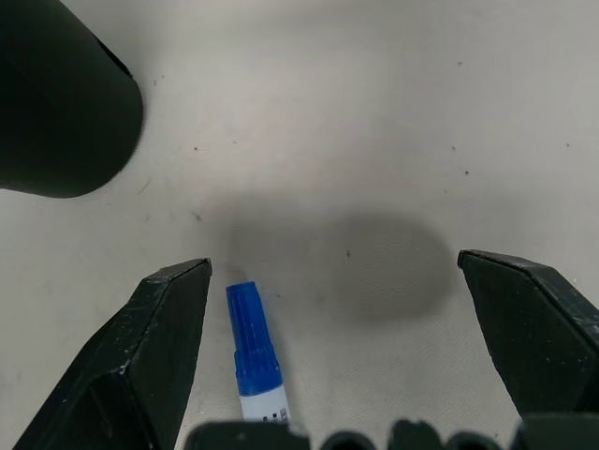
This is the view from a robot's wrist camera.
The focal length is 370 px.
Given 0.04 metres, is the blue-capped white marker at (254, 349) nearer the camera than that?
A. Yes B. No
B
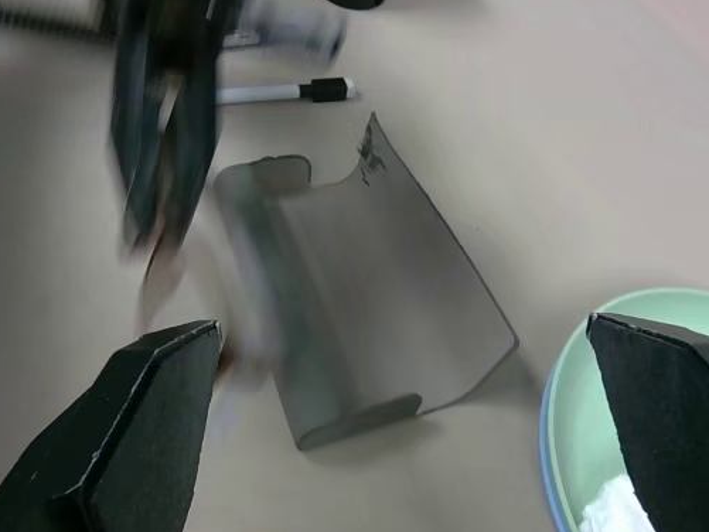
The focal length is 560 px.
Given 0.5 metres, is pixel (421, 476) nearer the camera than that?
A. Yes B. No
A
